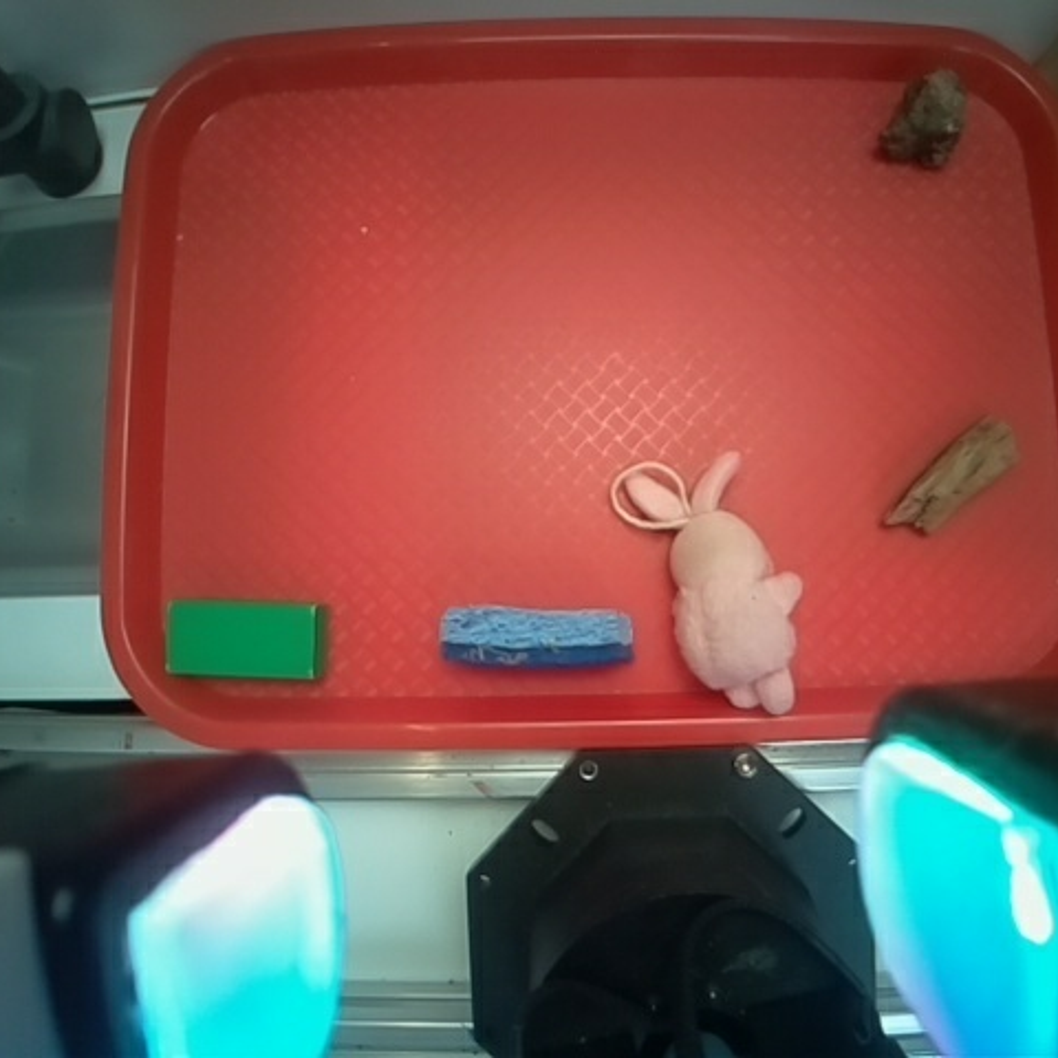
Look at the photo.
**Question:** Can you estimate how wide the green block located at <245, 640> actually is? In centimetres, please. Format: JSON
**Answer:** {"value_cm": 3.1}

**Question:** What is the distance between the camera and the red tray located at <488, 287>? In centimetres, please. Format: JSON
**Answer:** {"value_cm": 31.5}

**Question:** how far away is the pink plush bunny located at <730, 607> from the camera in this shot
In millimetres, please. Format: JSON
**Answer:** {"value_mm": 279}

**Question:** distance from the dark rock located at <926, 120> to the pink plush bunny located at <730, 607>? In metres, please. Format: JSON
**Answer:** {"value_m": 0.231}

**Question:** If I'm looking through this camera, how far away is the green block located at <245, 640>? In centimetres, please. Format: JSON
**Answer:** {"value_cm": 29.1}

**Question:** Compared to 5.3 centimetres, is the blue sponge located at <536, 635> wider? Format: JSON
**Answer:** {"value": false}

